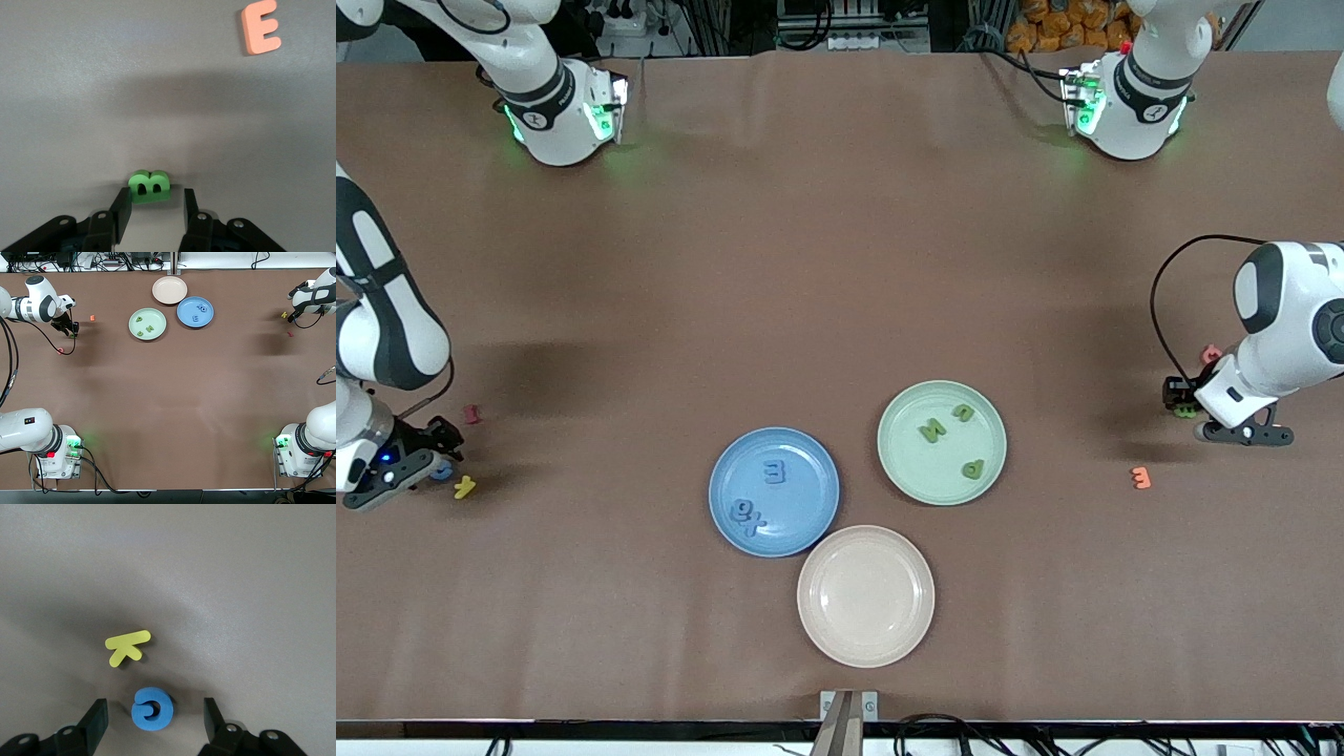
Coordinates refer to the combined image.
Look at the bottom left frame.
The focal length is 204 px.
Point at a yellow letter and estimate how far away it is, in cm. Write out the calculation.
Location: (127, 647)
Endpoints: (126, 634), (132, 660)
Size in pixels = √((132 - 126)² + (660 - 634)²) = 27 px
Physical size ≈ 1.9 cm
Distance = focal length × physical size / size in pixels = 204 × 1.9 / 27 = 14.4 cm
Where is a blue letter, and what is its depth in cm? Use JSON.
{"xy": [152, 709], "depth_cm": 15.1}
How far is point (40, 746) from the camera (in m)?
0.104
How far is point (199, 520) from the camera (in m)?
0.152
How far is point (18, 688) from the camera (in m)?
0.150
